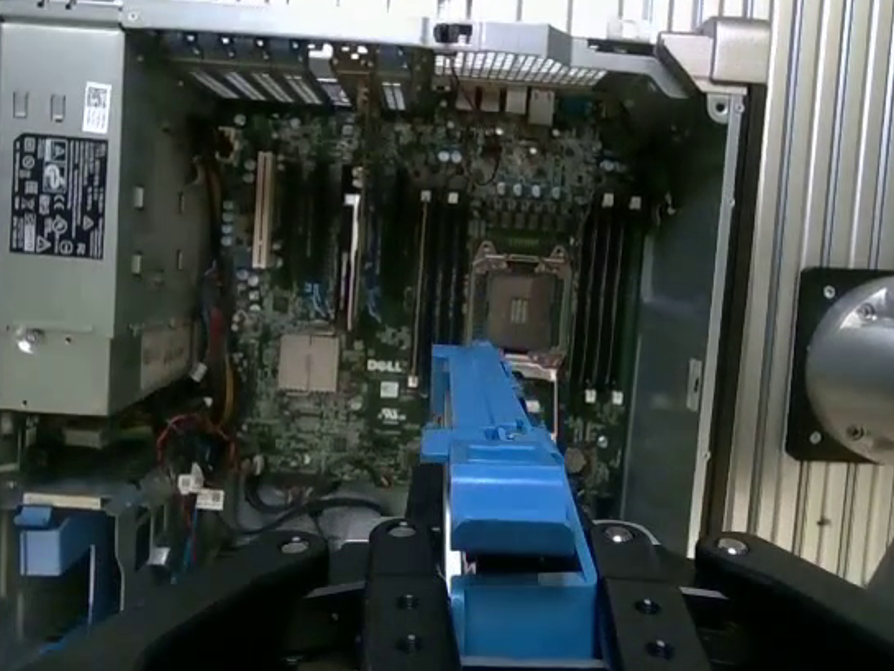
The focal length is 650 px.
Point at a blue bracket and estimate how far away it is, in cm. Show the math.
Position in the image: (510, 502)
Edge pixels: (450, 514), (570, 491)
Apparent size = √((570 - 450)² + (514 - 491)²) = 122 px
True size ≈ 2.1 cm
Distance from the camera = focal length · true size / apparent size = 650 · 2.1 / 122 = 11.2 cm
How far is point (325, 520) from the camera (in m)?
0.523
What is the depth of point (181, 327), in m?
0.454
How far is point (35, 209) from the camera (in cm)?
34.7
